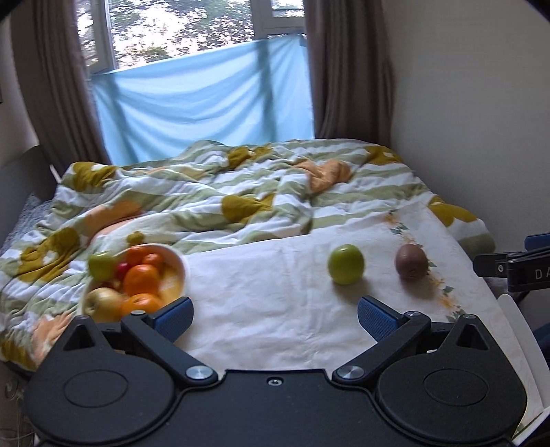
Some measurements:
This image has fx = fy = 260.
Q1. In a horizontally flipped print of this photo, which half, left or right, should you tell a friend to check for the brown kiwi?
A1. left

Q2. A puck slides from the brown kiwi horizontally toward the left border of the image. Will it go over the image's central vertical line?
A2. yes

